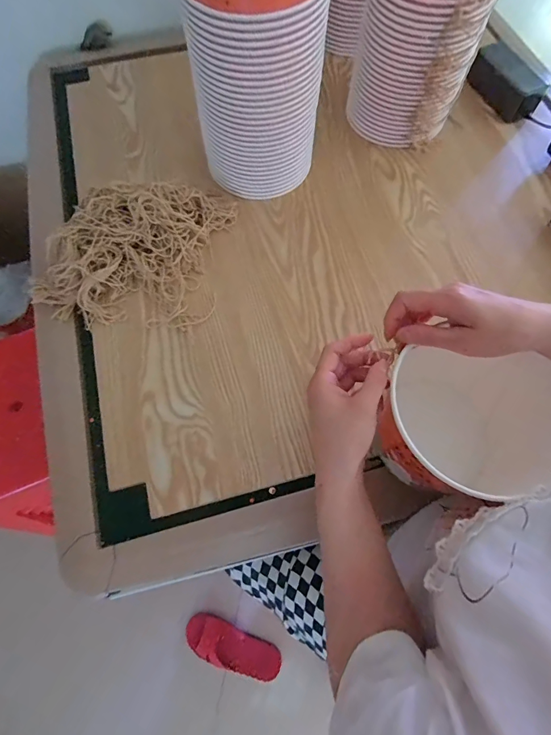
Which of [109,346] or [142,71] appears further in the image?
[142,71]

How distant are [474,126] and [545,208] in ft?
0.643

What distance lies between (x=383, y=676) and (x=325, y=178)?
0.605 m

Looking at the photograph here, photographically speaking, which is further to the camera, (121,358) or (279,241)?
(279,241)

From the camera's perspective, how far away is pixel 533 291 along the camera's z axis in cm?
51.5

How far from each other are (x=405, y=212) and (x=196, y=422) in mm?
440

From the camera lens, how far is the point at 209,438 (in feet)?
1.476

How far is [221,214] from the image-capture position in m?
0.559

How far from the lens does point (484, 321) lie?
0.314 metres

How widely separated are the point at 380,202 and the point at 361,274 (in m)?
0.136

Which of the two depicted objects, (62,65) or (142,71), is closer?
(142,71)

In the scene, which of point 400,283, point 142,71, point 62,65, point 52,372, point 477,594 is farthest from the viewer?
point 62,65

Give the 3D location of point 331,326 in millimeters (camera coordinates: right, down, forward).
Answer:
(74, -54, 502)

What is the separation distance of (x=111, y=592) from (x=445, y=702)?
0.340 meters

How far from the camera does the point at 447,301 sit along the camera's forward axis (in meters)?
0.318

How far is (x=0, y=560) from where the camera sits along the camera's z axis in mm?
1207

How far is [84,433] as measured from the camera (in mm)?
464

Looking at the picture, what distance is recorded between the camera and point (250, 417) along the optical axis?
461 mm

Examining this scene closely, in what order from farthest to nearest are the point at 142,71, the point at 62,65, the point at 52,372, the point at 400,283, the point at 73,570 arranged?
1. the point at 62,65
2. the point at 142,71
3. the point at 400,283
4. the point at 52,372
5. the point at 73,570

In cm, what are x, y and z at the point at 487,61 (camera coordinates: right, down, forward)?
(34.4, -49.6, 61.5)

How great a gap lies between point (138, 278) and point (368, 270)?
0.323 m

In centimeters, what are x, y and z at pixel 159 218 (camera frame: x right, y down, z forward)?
(-15.5, -19.8, 50.5)

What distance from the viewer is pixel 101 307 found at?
50.8 centimetres
